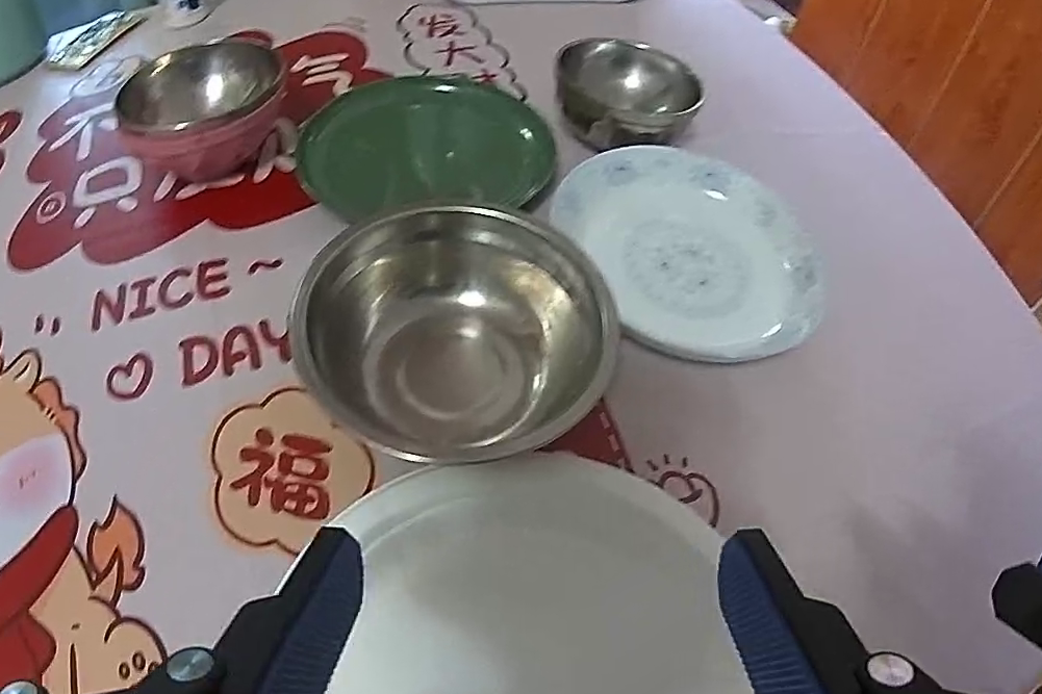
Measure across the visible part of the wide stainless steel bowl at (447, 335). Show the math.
Actual span ~ 15.1 cm
Edge pixels: (289, 327), (617, 340)
Span in the image = sqrt((617 - 289)**2 + (340 - 327)**2) = 328 px
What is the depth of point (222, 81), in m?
0.387
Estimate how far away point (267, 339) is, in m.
0.330
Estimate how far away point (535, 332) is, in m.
0.340
